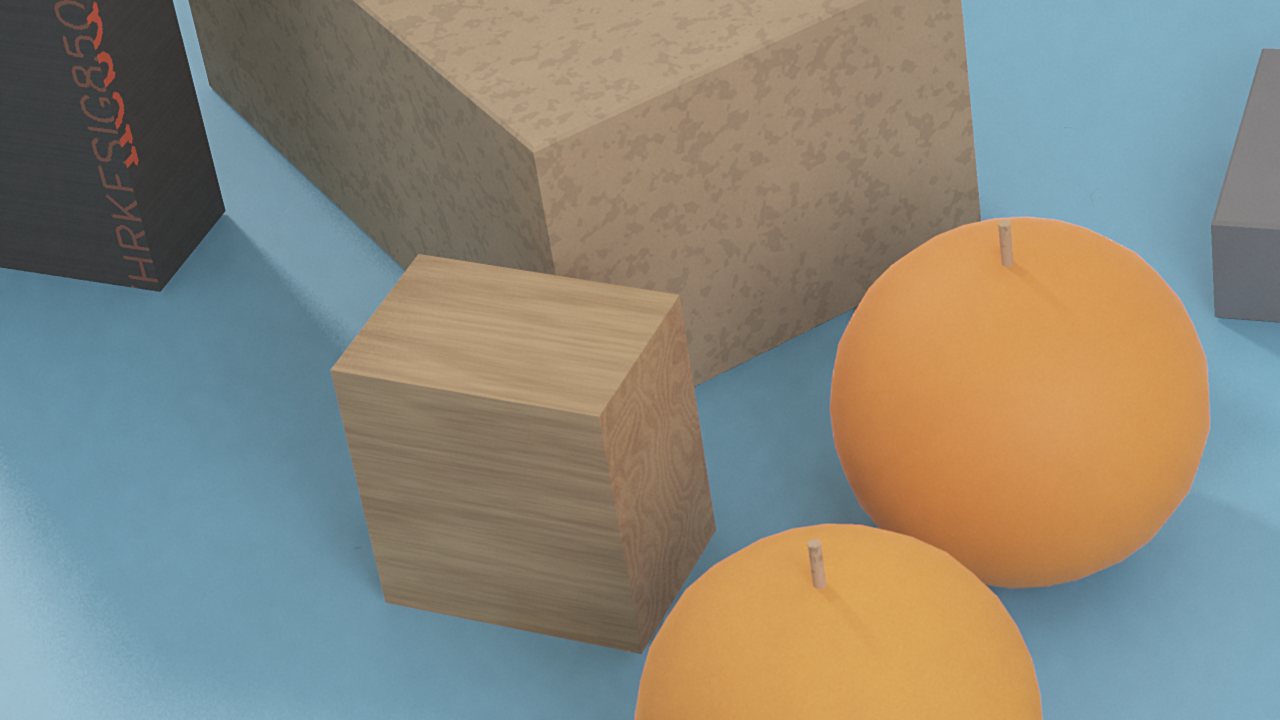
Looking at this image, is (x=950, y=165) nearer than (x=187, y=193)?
Yes

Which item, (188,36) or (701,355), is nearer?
(701,355)

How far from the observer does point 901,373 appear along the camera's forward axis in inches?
28.10

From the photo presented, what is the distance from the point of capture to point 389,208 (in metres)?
0.861

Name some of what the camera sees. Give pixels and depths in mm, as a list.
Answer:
- block (528, 450): 725 mm

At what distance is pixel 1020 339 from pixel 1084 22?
0.234 m

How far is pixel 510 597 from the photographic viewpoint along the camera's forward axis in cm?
75.6

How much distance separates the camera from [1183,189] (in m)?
0.856

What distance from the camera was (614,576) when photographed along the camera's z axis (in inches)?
29.05

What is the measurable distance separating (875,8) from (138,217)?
0.196 m

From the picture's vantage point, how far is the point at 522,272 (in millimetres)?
753

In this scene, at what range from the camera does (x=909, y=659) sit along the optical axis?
0.641 meters

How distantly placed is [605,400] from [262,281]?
0.187 metres

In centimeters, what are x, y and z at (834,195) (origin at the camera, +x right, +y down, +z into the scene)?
(4.5, -3.8, 81.4)

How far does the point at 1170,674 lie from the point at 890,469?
7.2cm

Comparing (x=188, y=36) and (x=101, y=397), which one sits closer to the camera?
(x=101, y=397)

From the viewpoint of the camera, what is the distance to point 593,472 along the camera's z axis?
2.365 feet

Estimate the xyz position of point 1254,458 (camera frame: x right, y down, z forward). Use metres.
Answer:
(0.135, 0.022, 0.774)
